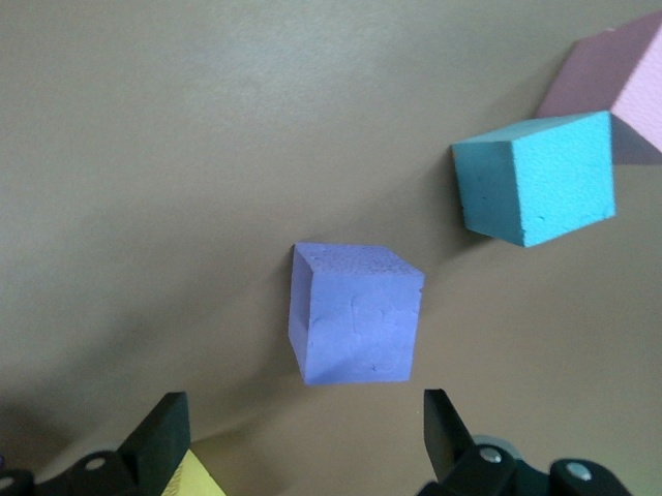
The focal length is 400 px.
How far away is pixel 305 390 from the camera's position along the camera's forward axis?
27.0cm

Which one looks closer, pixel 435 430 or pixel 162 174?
pixel 435 430

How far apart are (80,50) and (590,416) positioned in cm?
44.7

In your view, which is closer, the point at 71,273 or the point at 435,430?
the point at 435,430

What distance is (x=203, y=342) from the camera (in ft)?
0.805

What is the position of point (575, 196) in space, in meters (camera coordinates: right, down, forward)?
(0.132, -0.029, 0.217)

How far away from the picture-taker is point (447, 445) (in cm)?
11.7

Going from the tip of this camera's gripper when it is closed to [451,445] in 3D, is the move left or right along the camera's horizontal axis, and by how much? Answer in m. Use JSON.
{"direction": "right", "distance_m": 0.045}

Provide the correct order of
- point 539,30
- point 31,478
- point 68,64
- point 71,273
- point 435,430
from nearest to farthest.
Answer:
point 31,478, point 435,430, point 68,64, point 71,273, point 539,30

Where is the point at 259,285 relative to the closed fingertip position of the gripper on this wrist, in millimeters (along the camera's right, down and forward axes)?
(-35, -38, 82)

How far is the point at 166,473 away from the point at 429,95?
233 millimetres

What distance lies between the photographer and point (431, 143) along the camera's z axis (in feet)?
0.826

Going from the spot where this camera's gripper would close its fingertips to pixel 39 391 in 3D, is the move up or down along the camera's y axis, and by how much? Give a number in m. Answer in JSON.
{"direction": "down", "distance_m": 0.021}

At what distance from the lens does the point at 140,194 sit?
0.218 meters

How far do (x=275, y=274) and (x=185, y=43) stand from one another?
0.444 feet

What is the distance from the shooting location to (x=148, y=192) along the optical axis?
0.719 ft

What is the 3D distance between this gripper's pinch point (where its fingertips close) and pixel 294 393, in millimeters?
112

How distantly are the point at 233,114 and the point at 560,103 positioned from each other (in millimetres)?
198

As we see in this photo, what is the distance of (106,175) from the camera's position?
0.212 meters

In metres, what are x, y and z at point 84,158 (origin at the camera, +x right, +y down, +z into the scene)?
(-0.130, -0.048, 0.208)

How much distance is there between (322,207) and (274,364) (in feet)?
0.350

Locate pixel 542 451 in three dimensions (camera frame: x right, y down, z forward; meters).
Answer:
(0.178, 0.171, 0.337)

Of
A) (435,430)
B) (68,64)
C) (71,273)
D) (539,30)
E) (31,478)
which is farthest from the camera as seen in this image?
(539,30)

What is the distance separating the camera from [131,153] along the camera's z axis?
21.3 cm

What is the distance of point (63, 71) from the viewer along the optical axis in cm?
19.7

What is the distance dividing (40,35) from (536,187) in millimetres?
259

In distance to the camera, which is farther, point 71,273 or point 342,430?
point 342,430
